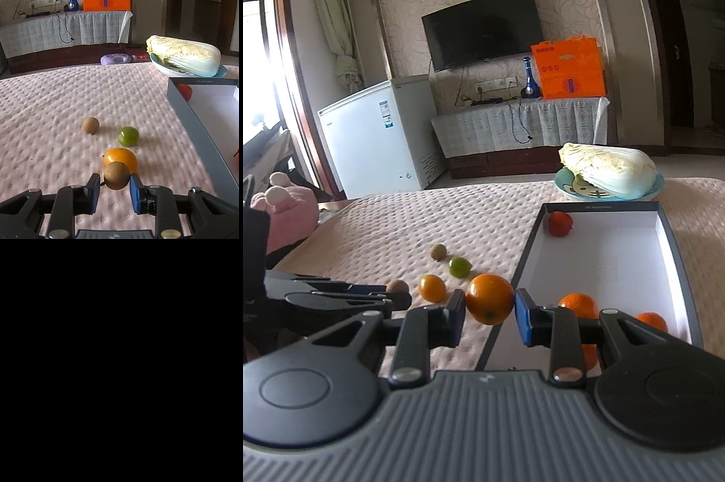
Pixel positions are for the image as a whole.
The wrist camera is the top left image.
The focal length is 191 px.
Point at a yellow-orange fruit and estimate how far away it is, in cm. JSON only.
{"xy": [119, 156], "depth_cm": 21.3}
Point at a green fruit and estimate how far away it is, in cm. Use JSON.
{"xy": [128, 136], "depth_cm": 24.9}
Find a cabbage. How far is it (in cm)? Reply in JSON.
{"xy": [184, 55], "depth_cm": 40.5}
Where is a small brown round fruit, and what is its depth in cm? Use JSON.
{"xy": [116, 175], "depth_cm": 15.3}
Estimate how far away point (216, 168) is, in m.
0.197
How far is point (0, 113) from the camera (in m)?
0.326
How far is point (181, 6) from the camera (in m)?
2.662
